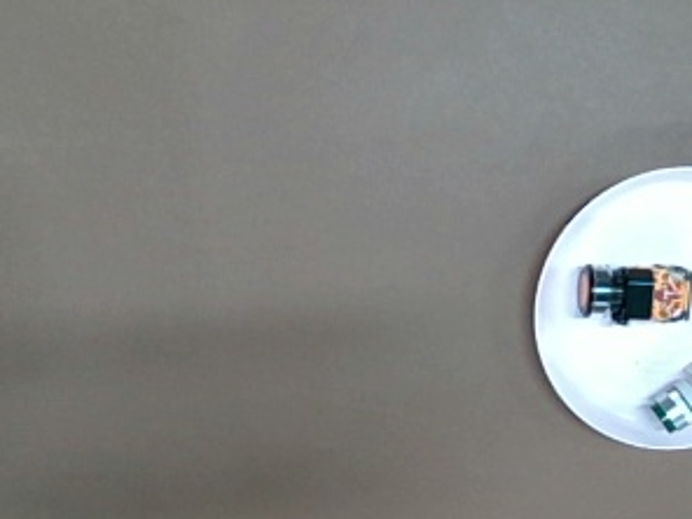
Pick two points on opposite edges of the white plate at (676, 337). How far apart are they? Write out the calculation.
True span ≈ 18.2 cm
Opposite edges: (676, 169), (676, 447)
Span in the image = 447 - 169 = 278 px
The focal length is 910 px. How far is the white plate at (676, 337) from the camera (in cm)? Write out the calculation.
Depth = focal length · true span / span in the image = 910 · 18.2 / 278 = 59.6 cm
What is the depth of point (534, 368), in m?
0.612
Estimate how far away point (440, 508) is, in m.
0.637
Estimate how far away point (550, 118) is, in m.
0.574
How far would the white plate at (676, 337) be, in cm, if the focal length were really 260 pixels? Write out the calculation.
Depth = focal length · true span / span in the image = 260 · 18.2 / 278 = 17.0 cm
